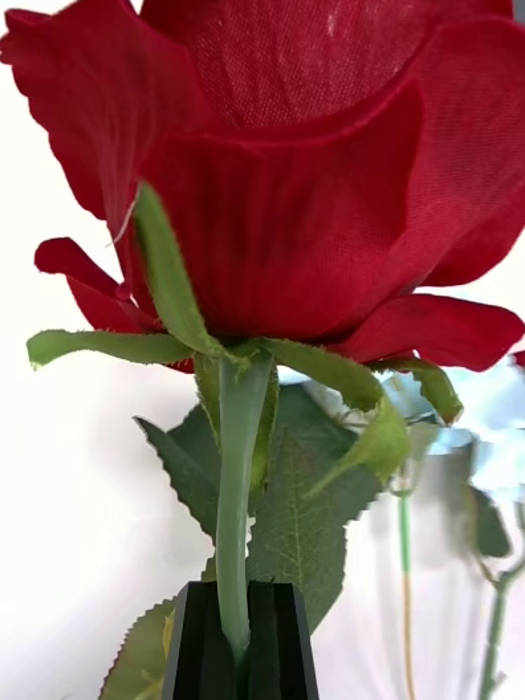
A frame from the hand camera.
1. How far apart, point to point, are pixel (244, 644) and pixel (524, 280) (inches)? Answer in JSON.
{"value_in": 15.5}
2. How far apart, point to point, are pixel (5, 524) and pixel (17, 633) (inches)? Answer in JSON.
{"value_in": 1.7}
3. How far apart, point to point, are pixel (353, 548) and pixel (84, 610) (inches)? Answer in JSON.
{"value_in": 6.0}
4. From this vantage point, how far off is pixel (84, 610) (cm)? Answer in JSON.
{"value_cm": 22.1}
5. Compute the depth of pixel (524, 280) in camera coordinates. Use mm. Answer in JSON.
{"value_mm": 411}
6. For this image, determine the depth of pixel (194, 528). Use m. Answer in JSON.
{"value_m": 0.250}
